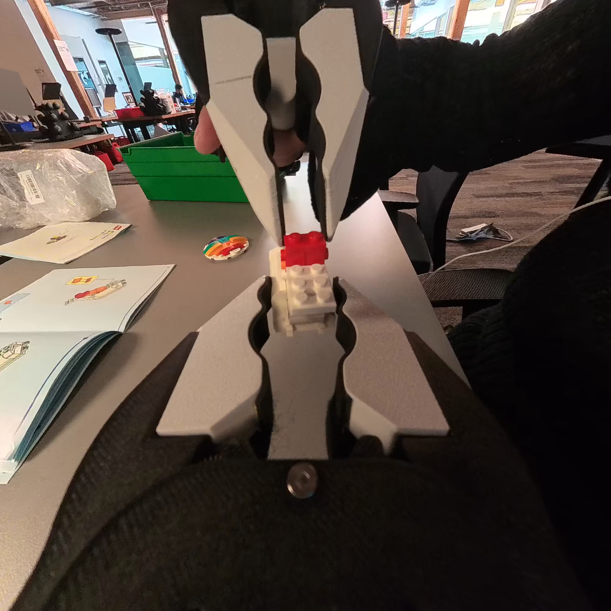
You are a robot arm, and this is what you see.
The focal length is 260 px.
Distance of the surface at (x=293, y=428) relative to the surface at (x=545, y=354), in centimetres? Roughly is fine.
About 18 cm, straight-line.
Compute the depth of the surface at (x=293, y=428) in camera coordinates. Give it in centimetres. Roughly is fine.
I'd estimate 17 cm.
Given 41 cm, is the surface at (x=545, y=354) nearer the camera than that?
yes
